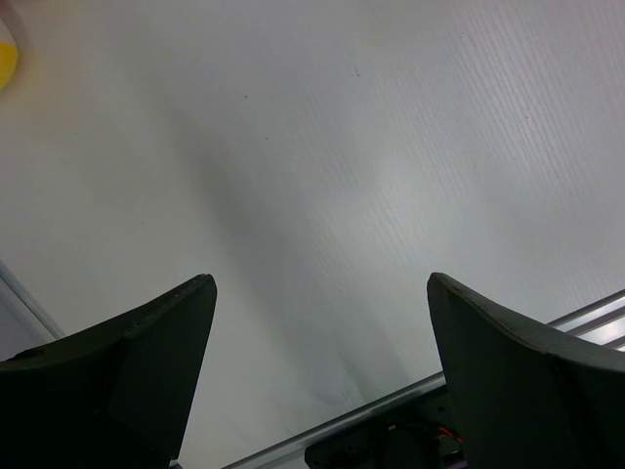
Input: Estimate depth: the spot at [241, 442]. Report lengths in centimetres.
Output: 39.5 centimetres
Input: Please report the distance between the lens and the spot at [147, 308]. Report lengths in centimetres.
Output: 10.5 centimetres
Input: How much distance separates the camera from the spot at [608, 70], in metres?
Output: 0.278 metres
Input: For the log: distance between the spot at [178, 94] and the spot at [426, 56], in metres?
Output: 0.188 metres
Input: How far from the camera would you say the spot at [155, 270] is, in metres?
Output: 0.337 metres
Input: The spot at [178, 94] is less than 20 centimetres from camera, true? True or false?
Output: false
